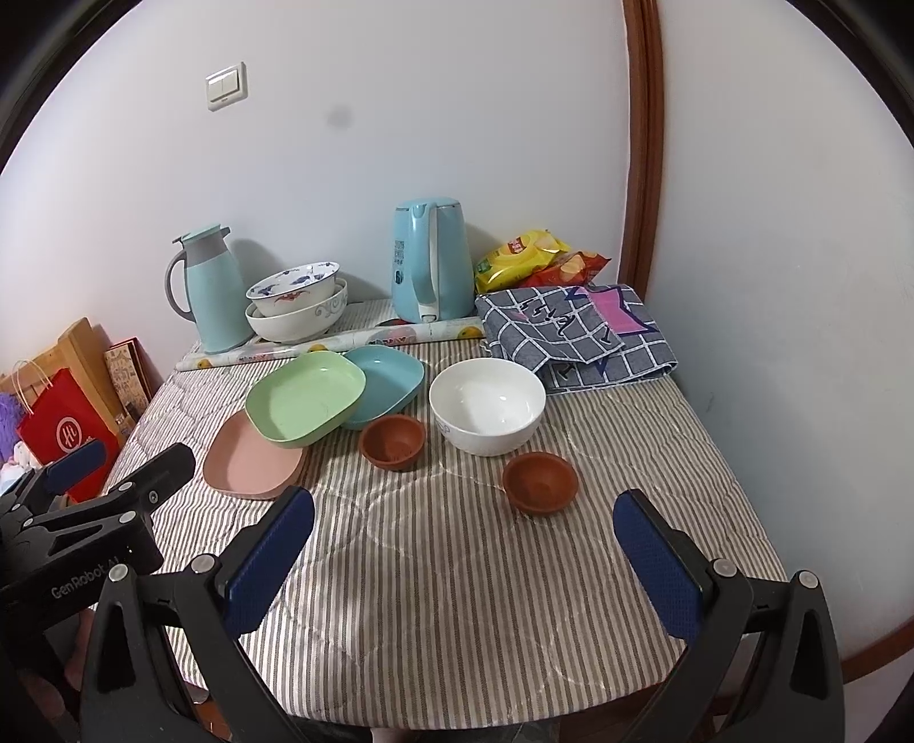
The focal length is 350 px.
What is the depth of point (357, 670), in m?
0.20
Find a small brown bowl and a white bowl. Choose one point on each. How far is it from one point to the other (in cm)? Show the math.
Small brown bowl: at (392, 442), depth ≈ 38.4 cm
White bowl: at (486, 403), depth ≈ 41.0 cm
Difference in the image plane ≈ 11.5 cm
Depth difference = 41.0 - 38.4 = 2.6 cm
Straight-line distance = √(difference in the image plane² + depth difference²) = √(11.5² + 2.6²) = 11.8 cm
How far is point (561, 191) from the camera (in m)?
0.60
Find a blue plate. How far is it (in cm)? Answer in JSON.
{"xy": [395, 375], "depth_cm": 47.8}
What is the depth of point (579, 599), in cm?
25.0
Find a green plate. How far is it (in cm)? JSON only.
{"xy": [312, 393], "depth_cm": 41.0}
